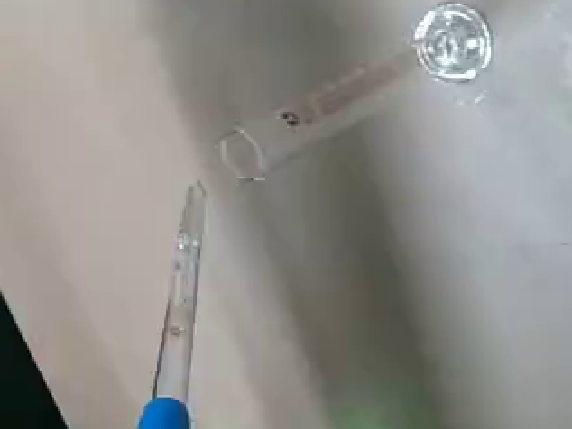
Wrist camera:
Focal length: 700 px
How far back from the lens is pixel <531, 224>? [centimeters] Pixel <531, 224> sits about 57.1 cm away.
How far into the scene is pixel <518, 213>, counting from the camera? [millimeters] Around 575 mm.
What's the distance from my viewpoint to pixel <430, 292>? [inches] Roughly 26.4 in.
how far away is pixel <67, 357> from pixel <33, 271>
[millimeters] Somewhere around 198 mm.
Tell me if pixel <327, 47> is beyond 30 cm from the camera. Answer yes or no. Yes
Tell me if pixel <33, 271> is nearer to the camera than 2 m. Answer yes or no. Yes
